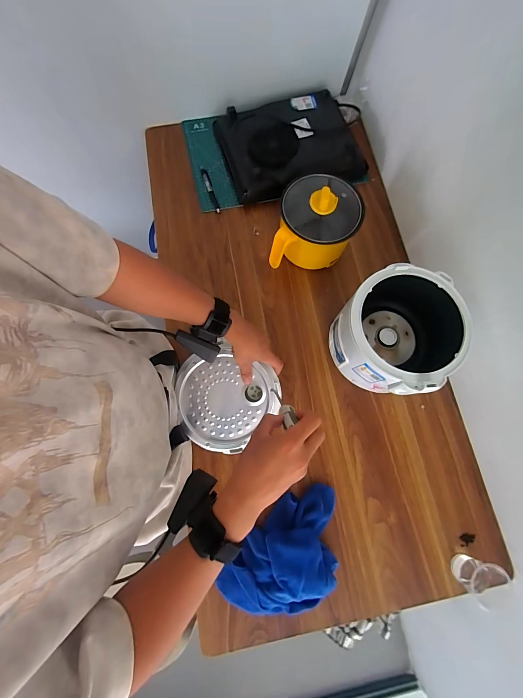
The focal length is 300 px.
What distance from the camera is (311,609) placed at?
1.742 ft

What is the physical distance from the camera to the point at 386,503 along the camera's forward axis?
23.52 inches

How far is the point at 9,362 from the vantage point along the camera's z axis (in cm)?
21.2

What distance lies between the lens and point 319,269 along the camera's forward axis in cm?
71.5

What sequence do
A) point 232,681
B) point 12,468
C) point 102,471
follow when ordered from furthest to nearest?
point 232,681, point 102,471, point 12,468

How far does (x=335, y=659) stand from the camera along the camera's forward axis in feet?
3.940

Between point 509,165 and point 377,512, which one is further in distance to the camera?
point 509,165

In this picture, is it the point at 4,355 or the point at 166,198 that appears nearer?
the point at 4,355

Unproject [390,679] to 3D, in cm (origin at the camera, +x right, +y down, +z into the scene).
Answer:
(49.4, 126.2, 113.9)

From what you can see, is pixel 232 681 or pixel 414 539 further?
pixel 232 681

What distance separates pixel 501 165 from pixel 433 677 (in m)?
1.726

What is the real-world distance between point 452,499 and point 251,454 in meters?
0.510

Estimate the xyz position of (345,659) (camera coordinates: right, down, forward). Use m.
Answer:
(0.335, 1.242, 1.193)

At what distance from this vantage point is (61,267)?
293 mm

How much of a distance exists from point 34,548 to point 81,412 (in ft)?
0.325

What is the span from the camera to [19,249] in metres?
0.251

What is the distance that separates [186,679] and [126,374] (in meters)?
1.536

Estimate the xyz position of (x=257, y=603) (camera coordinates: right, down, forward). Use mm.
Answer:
(-8, 437, 514)

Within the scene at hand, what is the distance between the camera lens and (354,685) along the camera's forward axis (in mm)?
1127

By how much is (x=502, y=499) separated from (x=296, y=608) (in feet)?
1.471

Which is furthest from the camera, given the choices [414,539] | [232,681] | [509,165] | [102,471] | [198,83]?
[232,681]

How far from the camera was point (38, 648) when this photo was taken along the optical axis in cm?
21.4

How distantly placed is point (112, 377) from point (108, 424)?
0.051m
